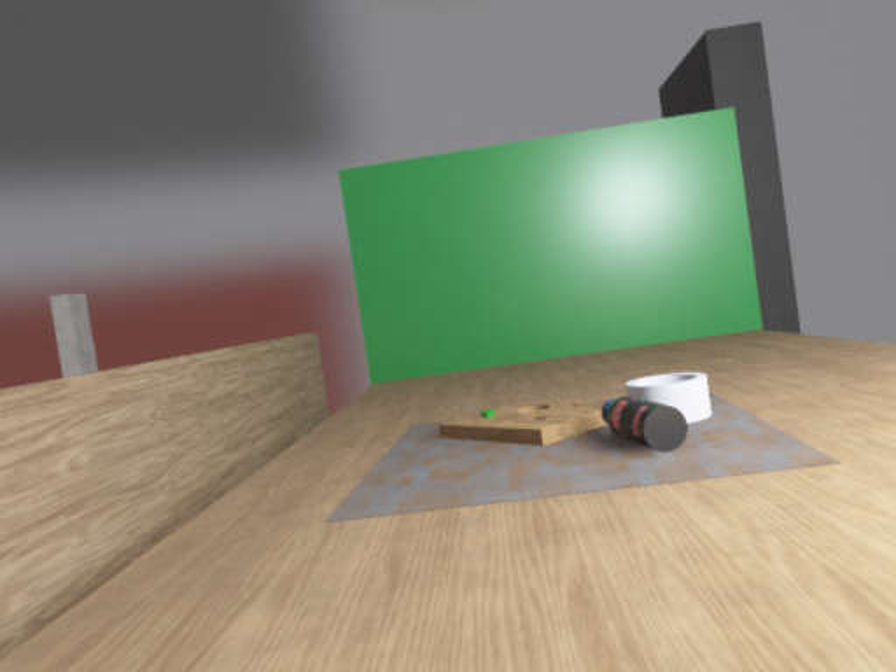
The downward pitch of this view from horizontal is 2 deg.
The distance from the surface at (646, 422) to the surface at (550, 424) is 6.5 inches.
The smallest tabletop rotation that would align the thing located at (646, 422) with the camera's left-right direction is 81 deg.
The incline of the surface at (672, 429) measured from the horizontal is 90 deg.
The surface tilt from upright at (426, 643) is 90 deg.
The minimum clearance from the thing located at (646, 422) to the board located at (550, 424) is 1.3 inches.
